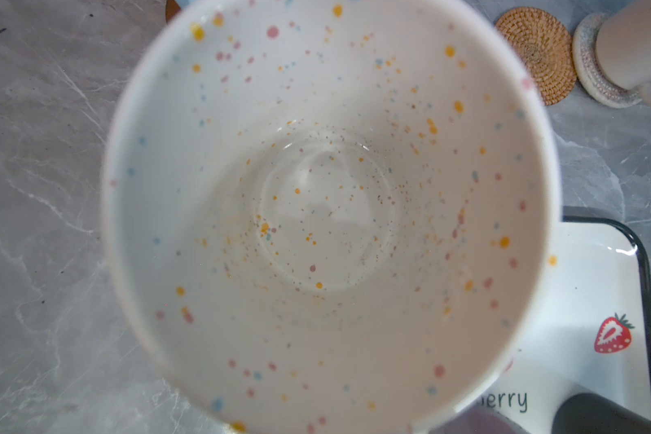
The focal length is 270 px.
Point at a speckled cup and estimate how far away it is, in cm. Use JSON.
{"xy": [331, 202], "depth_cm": 14.3}
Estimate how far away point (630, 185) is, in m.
0.30
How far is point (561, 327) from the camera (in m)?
0.27
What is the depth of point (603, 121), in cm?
30.5
